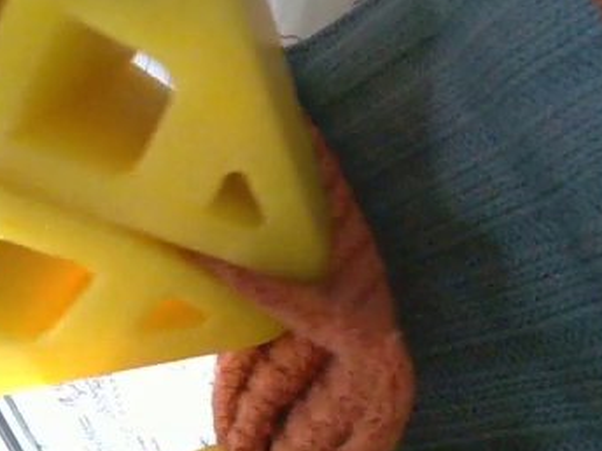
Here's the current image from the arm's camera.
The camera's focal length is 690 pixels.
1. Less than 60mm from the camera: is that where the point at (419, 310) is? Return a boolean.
false
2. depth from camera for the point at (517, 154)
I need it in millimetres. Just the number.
79
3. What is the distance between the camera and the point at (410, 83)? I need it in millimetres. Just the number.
90
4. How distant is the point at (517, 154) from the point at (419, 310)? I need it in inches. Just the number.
1.0
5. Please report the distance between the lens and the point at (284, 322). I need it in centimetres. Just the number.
7.0
